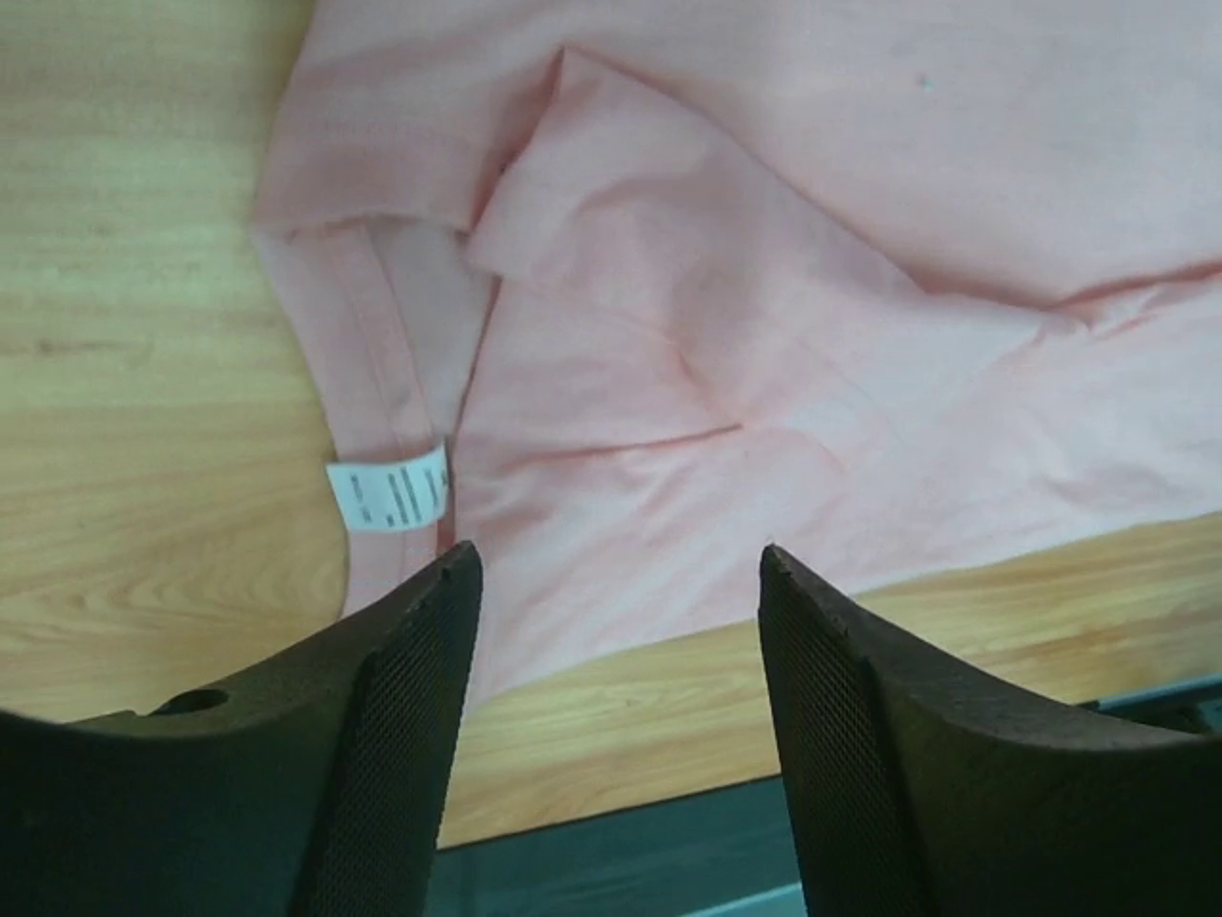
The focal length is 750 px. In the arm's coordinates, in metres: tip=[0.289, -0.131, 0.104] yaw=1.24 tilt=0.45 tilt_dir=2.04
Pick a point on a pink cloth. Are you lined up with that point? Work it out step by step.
Pink cloth: at (846, 281)
Where the gripper would land: (521, 380)
Offset right in the picture: about 0.107 m
Offset up in the picture: about 0.021 m
Picture right, in the arm's axes = (cos(yaw), sin(yaw)) = (cos(1.24), sin(1.24)) = (0.325, 0.946)
Picture up, in the arm's axes = (-sin(yaw), cos(yaw)) = (-0.946, 0.325)
Move = offset right * picture right + offset up * picture up = 0.107 * (0.325, 0.946) + 0.021 * (-0.946, 0.325) = (0.015, 0.108) m
Target = tip + move = (0.289, -0.131) + (0.015, 0.108) = (0.304, -0.023) m
Length of the move = sqrt(0.015^2 + 0.108^2) = 0.109 m
Lined up (within 0.02 m)? 0.109 >= 0.02, so no
